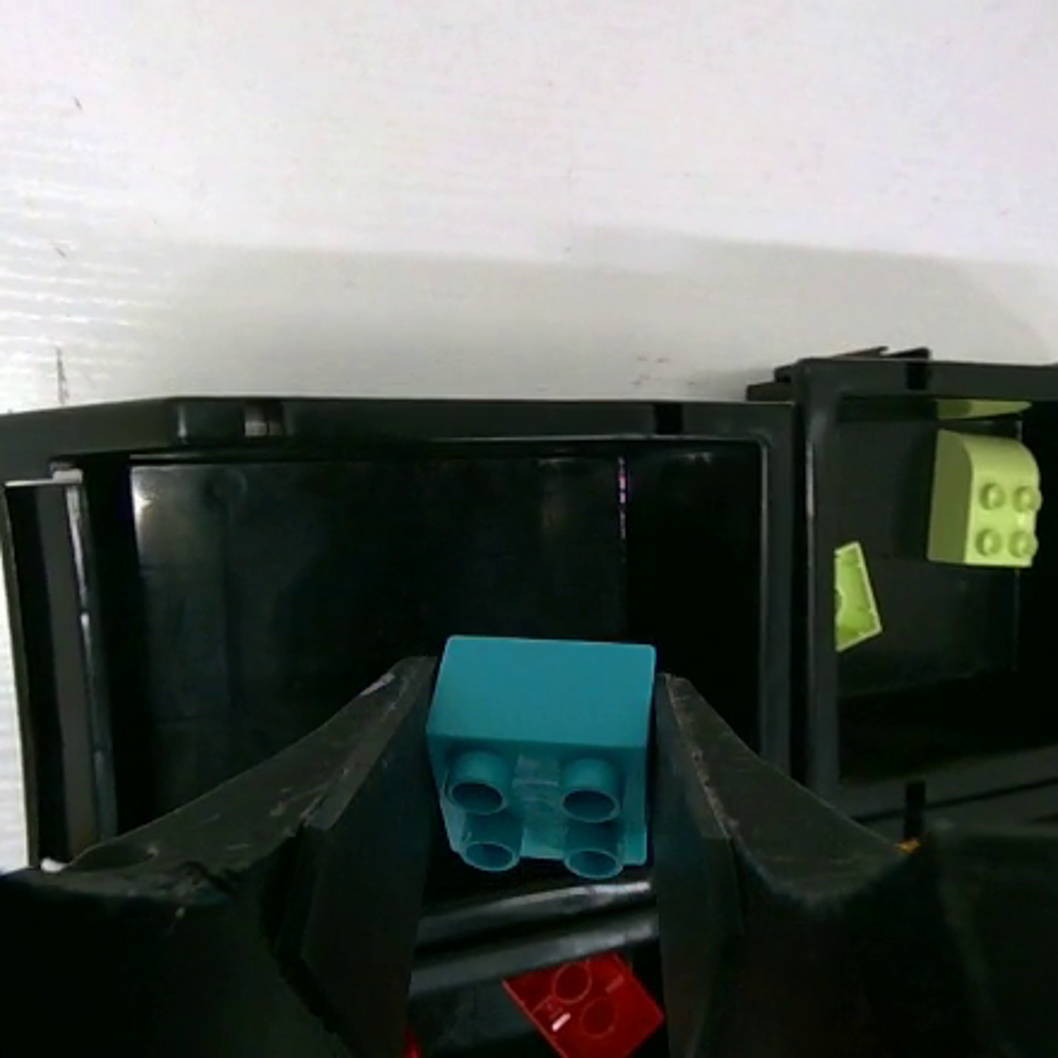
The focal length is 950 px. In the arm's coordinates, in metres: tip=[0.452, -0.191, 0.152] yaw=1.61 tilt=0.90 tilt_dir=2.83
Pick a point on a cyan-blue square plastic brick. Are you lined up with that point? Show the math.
Cyan-blue square plastic brick: at (539, 710)
Going straight down, the gripper lands at: (541, 691)
Gap right in the picture ~ -0.007 m
Gap up in the picture ~ 0.000 m
Picture right, in the arm's axes = (cos(yaw), sin(yaw)) = (cos(1.61), sin(1.61)) = (-0.039, 0.999)
Picture up, in the arm's axes = (-sin(yaw), cos(yaw)) = (-0.999, -0.039)
Move = gap right * picture right + gap up * picture up = -0.007 * (-0.039, 0.999) + 0.000 * (-0.999, -0.039) = (0.000, -0.007) m
Goal = tip + move = (0.452, -0.191) + (0.000, -0.007) = (0.452, -0.198) m
Distance to move = sqrt(0.000**2 + (-0.007)**2) = 0.007 m
Lined up (within 0.02 m)? 0.007 < 0.02, so yes
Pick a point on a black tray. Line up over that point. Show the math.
Black tray: at (965, 383)
Going straight down, the gripper lands at: (541, 691)
Gap right in the picture ~ 0.140 m
Gap up in the picture ~ 0.066 m
Picture right, in the arm's axes = (cos(yaw), sin(yaw)) = (cos(1.61), sin(1.61)) = (-0.039, 0.999)
Picture up, in the arm's axes = (-sin(yaw), cos(yaw)) = (-0.999, -0.039)
Move = gap right * picture right + gap up * picture up = 0.140 * (-0.039, 0.999) + 0.066 * (-0.999, -0.039) = (-0.071, 0.137) m
Goal = tip + move = (0.452, -0.191) + (-0.071, 0.137) = (0.381, -0.054) m
Distance to move = sqrt((-0.071)**2 + 0.137**2) = 0.154 m
Lined up already (within 0.02 m)? 0.154 >= 0.02, so no
